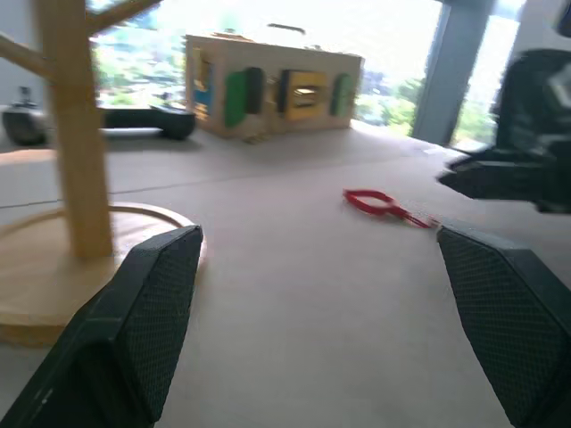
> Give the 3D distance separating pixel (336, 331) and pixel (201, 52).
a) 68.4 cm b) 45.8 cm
b) 45.8 cm
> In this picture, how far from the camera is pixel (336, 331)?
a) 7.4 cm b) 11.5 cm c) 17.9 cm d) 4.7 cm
c) 17.9 cm
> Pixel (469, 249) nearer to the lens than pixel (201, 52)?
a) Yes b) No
a) Yes
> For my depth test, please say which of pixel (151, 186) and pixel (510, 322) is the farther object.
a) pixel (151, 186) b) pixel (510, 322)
a) pixel (151, 186)
